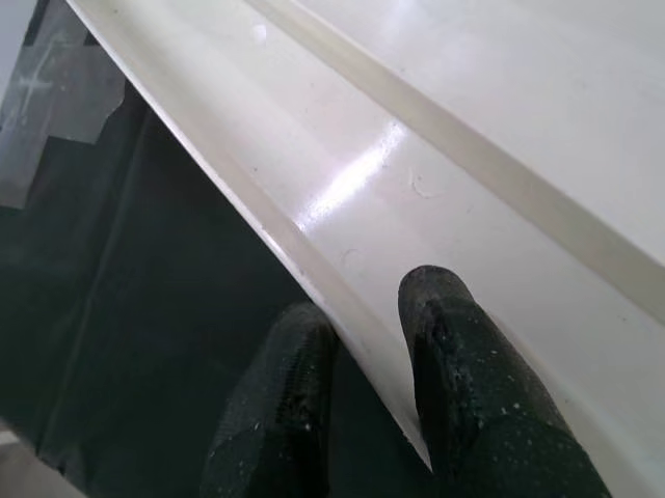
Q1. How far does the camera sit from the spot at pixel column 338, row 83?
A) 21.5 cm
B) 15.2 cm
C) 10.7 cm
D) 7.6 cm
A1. B

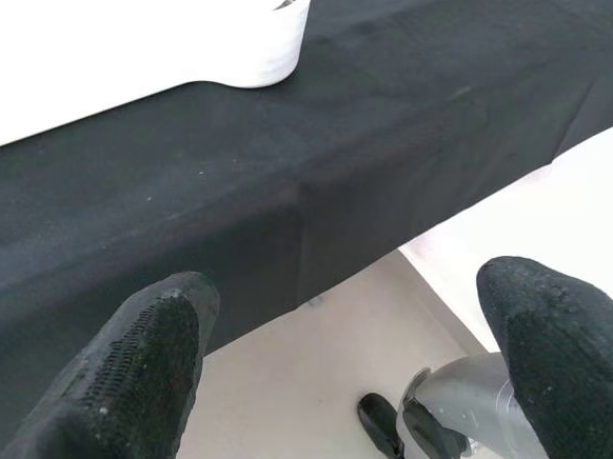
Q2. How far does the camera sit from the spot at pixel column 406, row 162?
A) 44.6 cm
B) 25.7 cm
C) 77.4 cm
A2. B

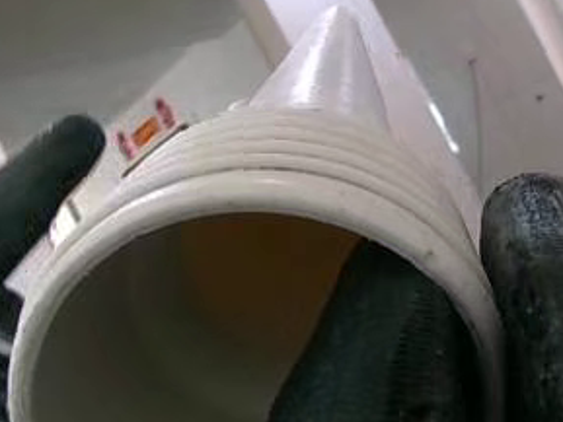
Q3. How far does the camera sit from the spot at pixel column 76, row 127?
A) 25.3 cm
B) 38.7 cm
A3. A

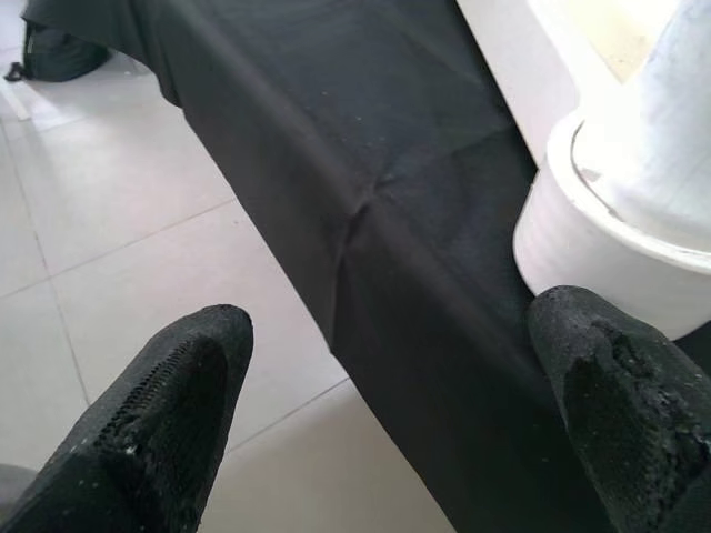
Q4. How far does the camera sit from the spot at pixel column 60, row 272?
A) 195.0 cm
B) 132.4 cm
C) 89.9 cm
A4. C

